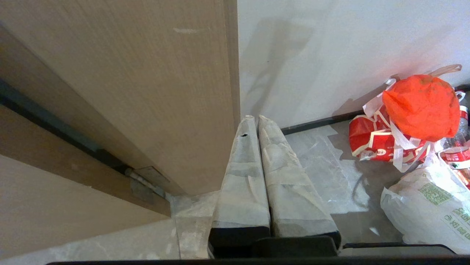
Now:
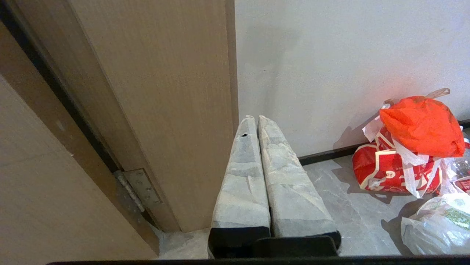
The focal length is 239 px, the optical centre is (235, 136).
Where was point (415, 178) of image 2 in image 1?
[404, 156]
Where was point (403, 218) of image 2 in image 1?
[385, 189]
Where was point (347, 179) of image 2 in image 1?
[341, 145]
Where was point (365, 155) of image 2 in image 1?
[361, 124]
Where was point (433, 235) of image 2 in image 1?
[406, 207]
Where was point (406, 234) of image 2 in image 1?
[385, 201]
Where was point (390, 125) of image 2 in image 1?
[390, 109]
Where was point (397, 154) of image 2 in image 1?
[391, 135]
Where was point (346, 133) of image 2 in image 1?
[347, 103]
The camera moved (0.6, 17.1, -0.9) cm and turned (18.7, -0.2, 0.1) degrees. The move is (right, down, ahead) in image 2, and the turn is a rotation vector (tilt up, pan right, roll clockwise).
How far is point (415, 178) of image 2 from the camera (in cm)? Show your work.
Match in image 1: (404, 156)
Lens distortion: small
With the camera's turn undone = (404, 156) rotated by (-18.7, 0.2, -0.1) degrees = (420, 240)
Shift in y = 240 - 178 = 62 px
Pixels from centre = 240 - 136 = 104 px
Depth = (focal length · move down - pixels from centre · move ahead) / shift = (239 · 17.1 - 104 · (-0.9)) / 62 = (4086.9 - (-93.6)) / 62 = 4180.5 / 62 = 67.4 cm
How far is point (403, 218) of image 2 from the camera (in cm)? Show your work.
Match in image 1: (385, 189)
Lens distortion: small
With the camera's turn undone = (385, 189) rotated by (-18.7, 0.2, -0.1) degrees = (408, 281)
Shift in y = 281 - 218 = 63 px
Pixels from centre = 281 - 136 = 145 px
Depth = (focal length · move down - pixels from centre · move ahead) / shift = (239 · 17.1 - 145 · (-0.9)) / 63 = (4086.9 - (-130.5)) / 63 = 4217.4 / 63 = 66.9 cm
